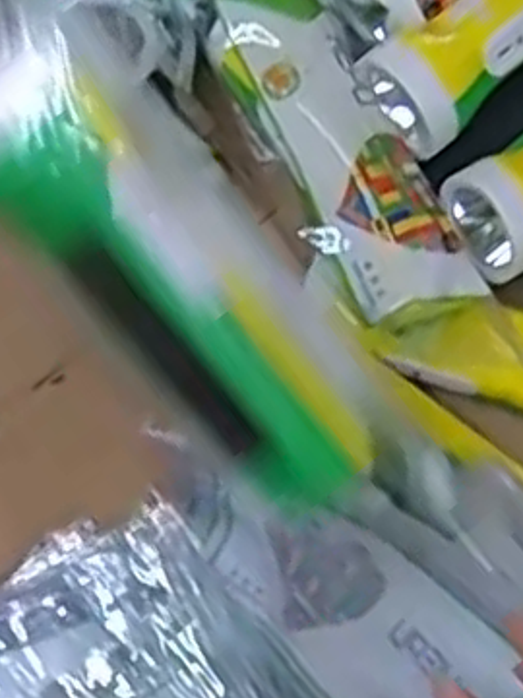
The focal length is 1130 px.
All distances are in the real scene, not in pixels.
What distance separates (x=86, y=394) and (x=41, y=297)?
3.08 inches

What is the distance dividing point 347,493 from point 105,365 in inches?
6.65

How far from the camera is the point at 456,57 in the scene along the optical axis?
50.5 cm

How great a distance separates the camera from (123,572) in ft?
1.712

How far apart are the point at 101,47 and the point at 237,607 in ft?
0.848

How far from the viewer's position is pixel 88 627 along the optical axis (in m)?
0.510

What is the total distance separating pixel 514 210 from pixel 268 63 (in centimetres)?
12.5

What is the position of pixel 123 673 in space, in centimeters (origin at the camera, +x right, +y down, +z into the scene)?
(-6.1, 14.4, 50.0)

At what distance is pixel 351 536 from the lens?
0.470 metres

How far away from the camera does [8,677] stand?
1.641 ft

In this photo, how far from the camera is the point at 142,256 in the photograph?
345mm

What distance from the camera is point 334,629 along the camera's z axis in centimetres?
47.9

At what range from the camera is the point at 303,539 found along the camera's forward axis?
48.7 cm

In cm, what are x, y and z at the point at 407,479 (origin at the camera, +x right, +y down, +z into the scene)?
(4.9, 4.4, 37.8)

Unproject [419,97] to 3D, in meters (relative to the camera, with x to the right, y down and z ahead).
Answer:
(0.070, -0.110, 0.511)

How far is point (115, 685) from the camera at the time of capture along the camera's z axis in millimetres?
498
